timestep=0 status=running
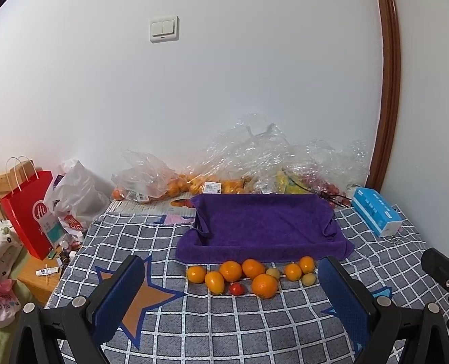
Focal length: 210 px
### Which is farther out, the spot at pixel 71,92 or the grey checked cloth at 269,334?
spot at pixel 71,92

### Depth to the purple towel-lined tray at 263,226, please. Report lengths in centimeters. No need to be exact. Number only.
48

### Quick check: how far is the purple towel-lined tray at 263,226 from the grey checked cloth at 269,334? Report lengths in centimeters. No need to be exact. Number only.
27

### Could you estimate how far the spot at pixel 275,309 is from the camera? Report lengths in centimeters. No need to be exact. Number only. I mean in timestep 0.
29

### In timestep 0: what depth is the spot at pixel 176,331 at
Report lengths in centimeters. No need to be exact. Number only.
25

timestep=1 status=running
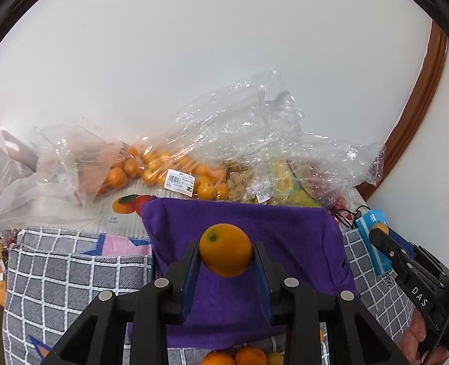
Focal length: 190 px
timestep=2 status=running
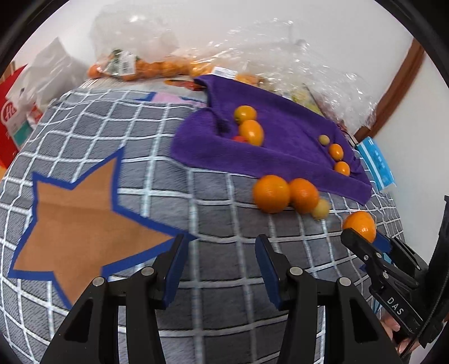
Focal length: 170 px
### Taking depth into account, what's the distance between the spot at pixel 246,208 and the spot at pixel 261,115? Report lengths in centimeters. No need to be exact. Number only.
20

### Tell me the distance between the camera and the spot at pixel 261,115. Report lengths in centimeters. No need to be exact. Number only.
29

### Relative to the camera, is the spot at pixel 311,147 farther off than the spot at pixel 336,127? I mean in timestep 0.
No

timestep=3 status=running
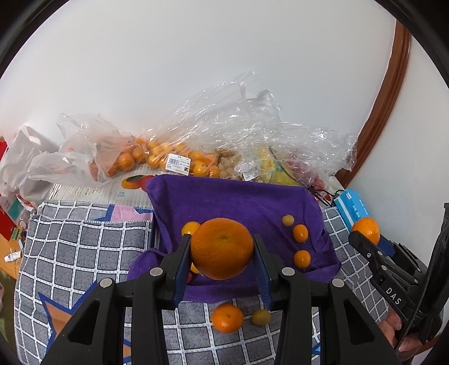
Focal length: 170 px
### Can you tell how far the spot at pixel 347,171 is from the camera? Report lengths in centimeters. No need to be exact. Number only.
58

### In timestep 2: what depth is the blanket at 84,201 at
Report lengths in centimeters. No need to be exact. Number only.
12

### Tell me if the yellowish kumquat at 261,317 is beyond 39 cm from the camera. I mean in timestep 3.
No

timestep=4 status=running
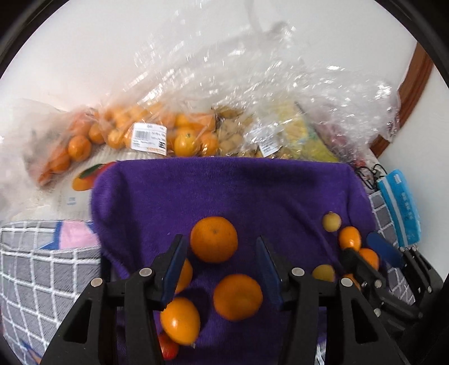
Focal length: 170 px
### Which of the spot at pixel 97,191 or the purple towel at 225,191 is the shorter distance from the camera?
spot at pixel 97,191

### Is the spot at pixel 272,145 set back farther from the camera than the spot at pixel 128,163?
Yes

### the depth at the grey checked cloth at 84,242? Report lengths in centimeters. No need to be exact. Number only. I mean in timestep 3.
21

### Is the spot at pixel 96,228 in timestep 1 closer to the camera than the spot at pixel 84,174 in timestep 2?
No

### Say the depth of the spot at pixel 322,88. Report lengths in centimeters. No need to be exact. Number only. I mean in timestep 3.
35

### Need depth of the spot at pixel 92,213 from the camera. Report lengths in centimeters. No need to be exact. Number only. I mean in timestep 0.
59

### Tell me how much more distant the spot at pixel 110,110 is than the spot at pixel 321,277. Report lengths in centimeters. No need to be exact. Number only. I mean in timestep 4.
5

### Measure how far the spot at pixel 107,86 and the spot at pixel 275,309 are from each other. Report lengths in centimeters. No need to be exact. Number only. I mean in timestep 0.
75

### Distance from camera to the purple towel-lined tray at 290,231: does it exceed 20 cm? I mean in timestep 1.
Yes

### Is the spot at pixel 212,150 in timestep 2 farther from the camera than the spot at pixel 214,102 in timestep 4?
No

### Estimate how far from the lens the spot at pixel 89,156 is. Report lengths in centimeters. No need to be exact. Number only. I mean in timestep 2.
15

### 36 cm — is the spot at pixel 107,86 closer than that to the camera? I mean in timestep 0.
No

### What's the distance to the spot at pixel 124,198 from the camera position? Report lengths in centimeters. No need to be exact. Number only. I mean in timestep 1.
31

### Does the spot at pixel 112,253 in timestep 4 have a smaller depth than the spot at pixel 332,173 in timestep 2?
Yes

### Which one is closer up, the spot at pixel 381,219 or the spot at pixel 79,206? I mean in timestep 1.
spot at pixel 79,206

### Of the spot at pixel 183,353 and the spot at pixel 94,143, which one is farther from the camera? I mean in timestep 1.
spot at pixel 94,143

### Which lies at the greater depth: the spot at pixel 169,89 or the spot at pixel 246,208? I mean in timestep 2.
spot at pixel 169,89

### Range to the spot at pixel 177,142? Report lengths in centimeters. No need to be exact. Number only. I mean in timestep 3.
35

